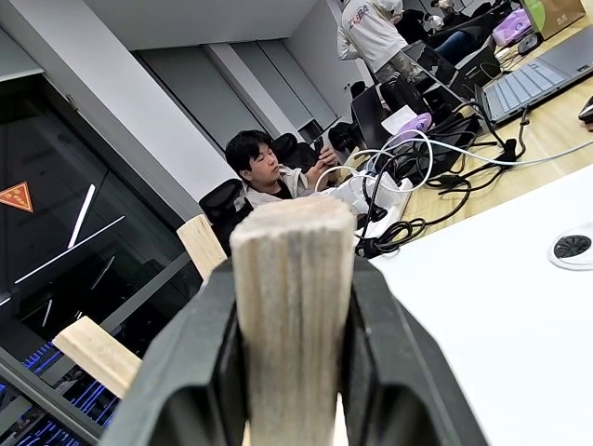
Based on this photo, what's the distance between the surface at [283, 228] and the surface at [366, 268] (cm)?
3.2
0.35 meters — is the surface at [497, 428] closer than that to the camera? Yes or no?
Yes
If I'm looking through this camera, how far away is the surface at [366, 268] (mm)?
81
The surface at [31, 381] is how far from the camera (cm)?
112.2
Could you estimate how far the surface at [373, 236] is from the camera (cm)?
50.2
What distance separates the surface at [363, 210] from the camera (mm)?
586
